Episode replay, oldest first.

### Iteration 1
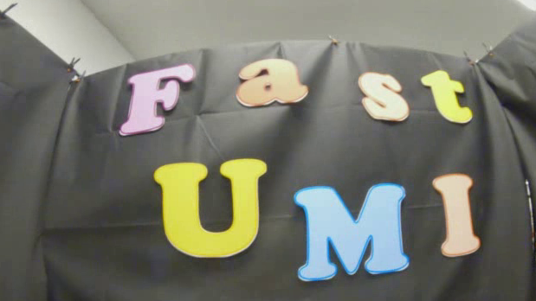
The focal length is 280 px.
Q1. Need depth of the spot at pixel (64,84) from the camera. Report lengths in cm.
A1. 105.4 cm

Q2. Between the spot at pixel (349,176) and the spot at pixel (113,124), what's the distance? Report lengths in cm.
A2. 89.5 cm

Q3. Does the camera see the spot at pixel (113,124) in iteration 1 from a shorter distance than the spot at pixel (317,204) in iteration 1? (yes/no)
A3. no


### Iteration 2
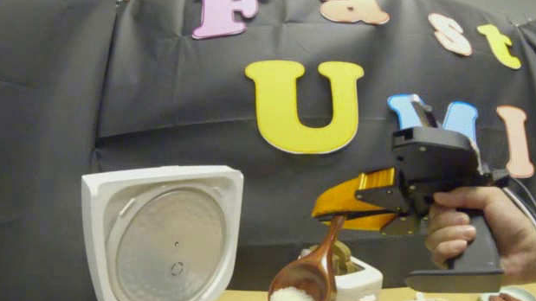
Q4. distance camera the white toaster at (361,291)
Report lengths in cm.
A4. 50.0 cm

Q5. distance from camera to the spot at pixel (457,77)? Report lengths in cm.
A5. 84.5 cm

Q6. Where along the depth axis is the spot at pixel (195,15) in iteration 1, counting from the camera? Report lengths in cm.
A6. 199.6 cm

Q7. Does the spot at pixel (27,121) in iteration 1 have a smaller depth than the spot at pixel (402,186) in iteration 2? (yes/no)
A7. no

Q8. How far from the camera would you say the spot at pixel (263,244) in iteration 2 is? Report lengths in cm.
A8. 78.6 cm

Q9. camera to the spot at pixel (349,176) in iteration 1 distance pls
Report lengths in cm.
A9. 86.3 cm

